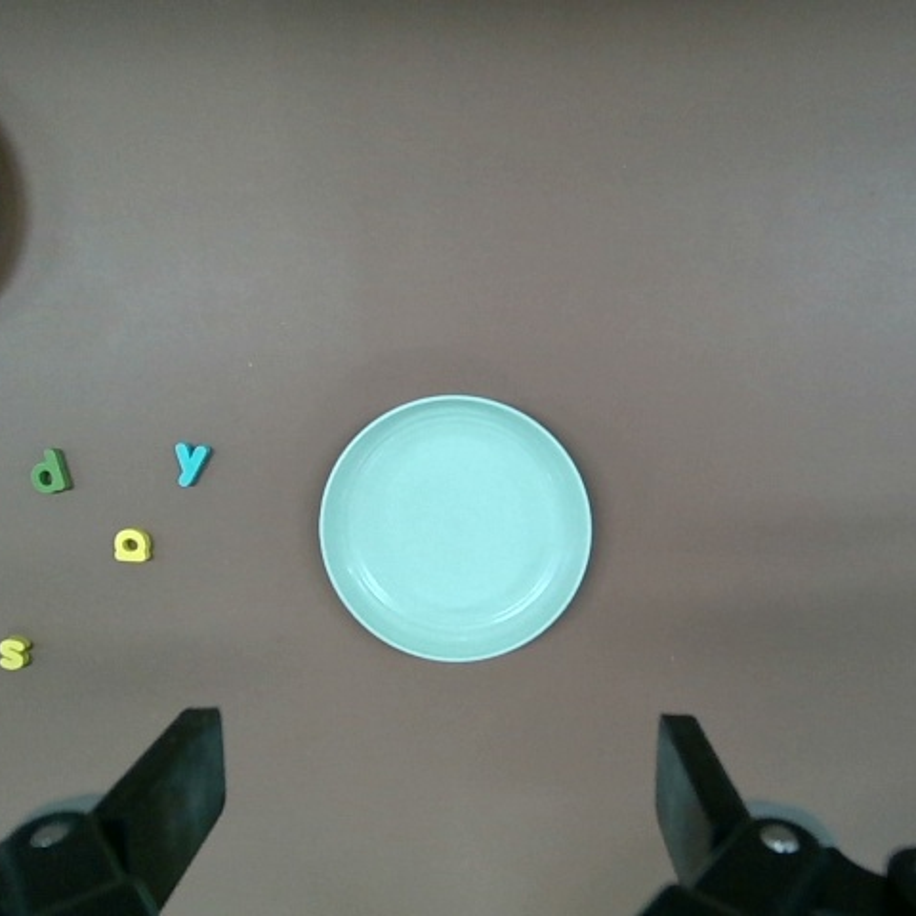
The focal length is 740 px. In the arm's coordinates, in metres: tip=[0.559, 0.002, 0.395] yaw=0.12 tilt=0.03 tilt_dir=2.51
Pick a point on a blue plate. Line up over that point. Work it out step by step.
Blue plate: pixel (455, 506)
Going straight down, the gripper lands at: (488, 491)
Error right in the picture ≈ -0.026 m
Error up in the picture ≈ -0.011 m
Picture right, in the arm's axes = (cos(yaw), sin(yaw)) = (cos(0.12), sin(0.12)) = (0.993, 0.120)
Picture up, in the arm's axes = (-sin(yaw), cos(yaw)) = (-0.120, 0.993)
Move = error right × picture right + error up × picture up = -0.026 × (0.993, 0.120) + (-0.011) × (-0.120, 0.993) = (-0.024, -0.014) m
Target = tip + move = (0.559, 0.002) + (-0.024, -0.014) = (0.535, -0.012) m
Distance to move = √((-0.024)² + (-0.014)²) = 0.028 m
Lined up before the move (within 0.02 m)? 0.028 ≥ 0.02, so no
